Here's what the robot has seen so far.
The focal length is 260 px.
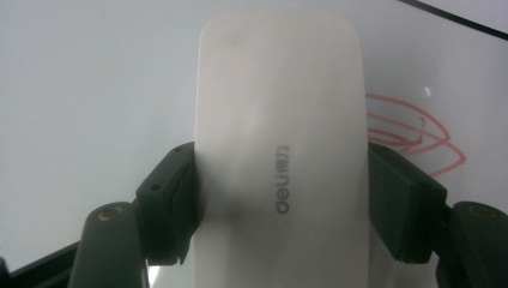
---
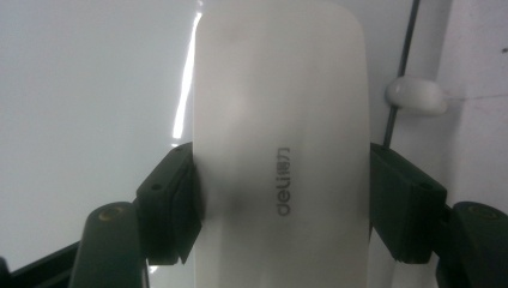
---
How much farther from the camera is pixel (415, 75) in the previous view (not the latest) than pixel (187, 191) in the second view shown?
4.0 cm
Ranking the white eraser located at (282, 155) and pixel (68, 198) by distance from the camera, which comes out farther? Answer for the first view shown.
pixel (68, 198)
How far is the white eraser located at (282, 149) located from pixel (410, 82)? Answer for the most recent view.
7.5 cm
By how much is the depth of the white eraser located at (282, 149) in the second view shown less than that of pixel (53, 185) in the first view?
3.9 cm
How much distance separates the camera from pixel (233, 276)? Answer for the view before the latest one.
8.6 cm
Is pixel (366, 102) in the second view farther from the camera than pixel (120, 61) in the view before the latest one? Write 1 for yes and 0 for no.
0
